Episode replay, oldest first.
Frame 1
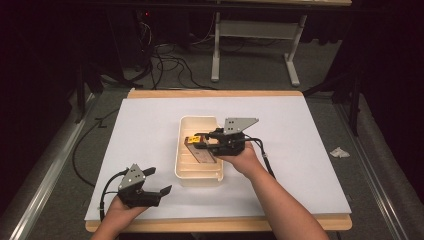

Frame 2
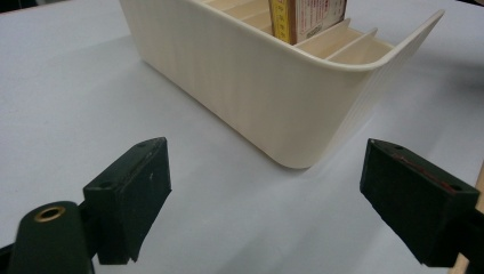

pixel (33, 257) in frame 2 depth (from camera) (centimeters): 4.8
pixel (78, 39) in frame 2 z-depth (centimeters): 37.3
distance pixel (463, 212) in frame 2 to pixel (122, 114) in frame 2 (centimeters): 29.5
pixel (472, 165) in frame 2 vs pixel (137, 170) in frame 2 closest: pixel (137, 170) in frame 2
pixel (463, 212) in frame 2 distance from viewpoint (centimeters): 6.2
